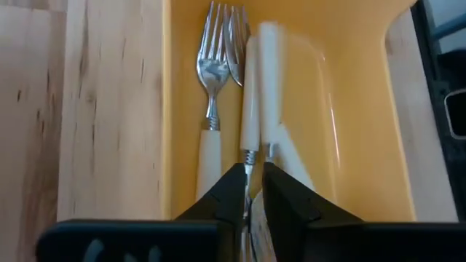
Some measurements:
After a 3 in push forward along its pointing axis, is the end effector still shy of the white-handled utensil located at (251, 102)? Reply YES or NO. NO
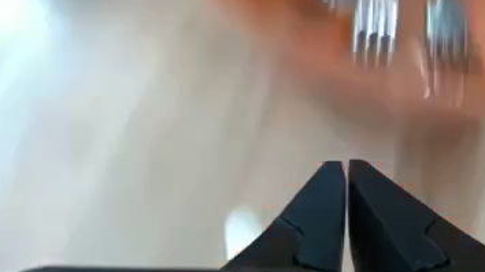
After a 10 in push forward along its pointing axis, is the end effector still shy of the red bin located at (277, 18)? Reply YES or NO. NO
